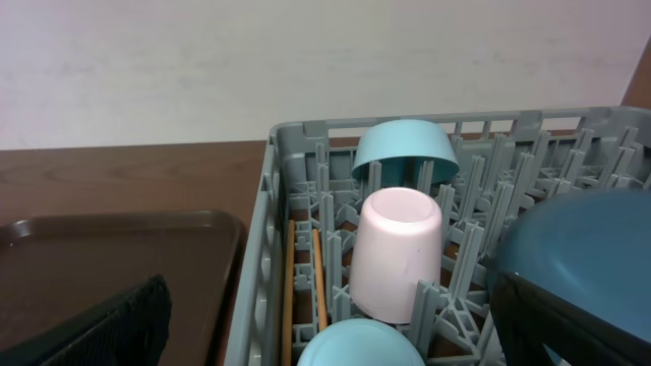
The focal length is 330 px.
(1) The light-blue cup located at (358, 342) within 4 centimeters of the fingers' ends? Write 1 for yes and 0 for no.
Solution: 0
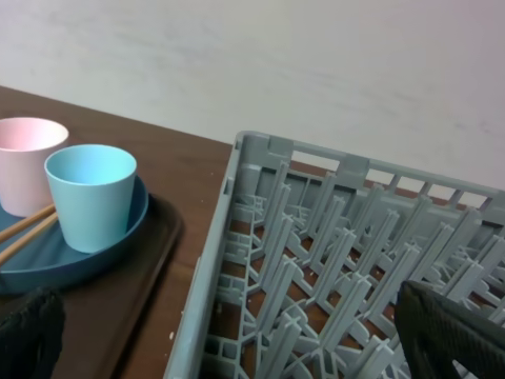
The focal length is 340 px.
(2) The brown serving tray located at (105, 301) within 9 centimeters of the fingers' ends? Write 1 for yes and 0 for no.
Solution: 0
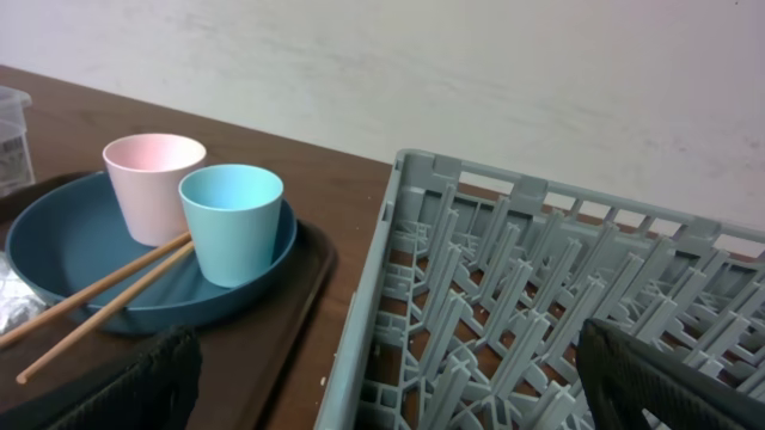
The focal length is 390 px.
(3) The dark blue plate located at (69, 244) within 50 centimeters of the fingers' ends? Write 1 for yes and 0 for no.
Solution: 1
